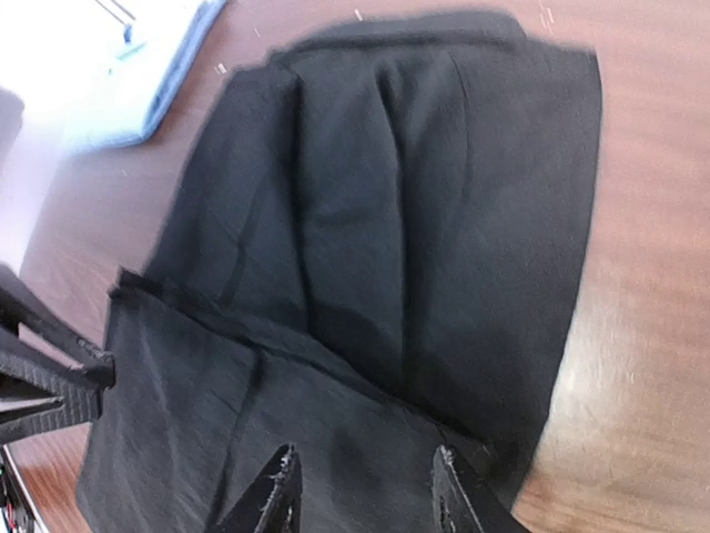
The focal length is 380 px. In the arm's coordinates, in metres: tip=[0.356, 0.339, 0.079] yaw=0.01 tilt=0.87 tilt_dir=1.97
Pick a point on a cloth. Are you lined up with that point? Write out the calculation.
Cloth: at (353, 294)
Spot straight below the gripper: (413, 447)
Offset right in the picture: about -0.024 m
Offset up in the picture: about 0.064 m
Picture right, in the arm's axes = (cos(yaw), sin(yaw)) = (cos(0.01), sin(0.01)) = (1.000, 0.010)
Picture up, in the arm's axes = (-sin(yaw), cos(yaw)) = (-0.010, 1.000)
Move = offset right * picture right + offset up * picture up = -0.024 * (1.000, 0.010) + 0.064 * (-0.010, 1.000) = (-0.025, 0.064) m
Goal = tip + move = (0.356, 0.339) + (-0.025, 0.064) = (0.331, 0.403) m
Distance to move = sqrt((-0.025)^2 + 0.064^2) = 0.069 m
Lined up (within 0.02 m)? 0.069 >= 0.02, so no
